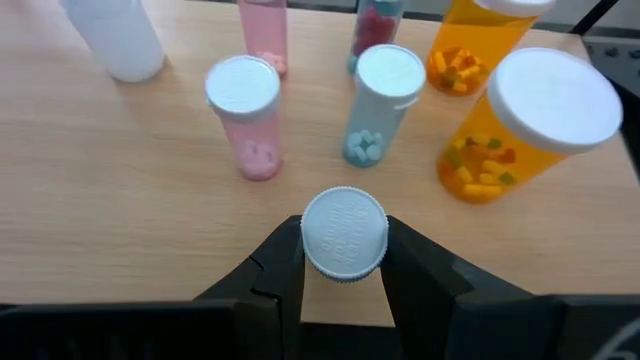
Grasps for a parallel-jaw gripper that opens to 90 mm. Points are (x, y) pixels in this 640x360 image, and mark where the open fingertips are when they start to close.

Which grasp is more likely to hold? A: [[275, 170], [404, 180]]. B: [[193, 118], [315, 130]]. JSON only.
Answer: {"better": "B", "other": "finger_hits_object"}

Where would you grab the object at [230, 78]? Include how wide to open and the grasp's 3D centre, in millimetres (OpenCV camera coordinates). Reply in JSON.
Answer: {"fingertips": [[195, 141], [305, 119]], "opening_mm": 48, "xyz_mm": [-29, -22, 143]}

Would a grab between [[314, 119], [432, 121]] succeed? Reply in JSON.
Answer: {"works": true}

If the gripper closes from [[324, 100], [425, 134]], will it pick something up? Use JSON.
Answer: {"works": true}

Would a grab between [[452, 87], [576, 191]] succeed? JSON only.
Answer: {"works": true}

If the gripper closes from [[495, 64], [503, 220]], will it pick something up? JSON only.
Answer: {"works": true}

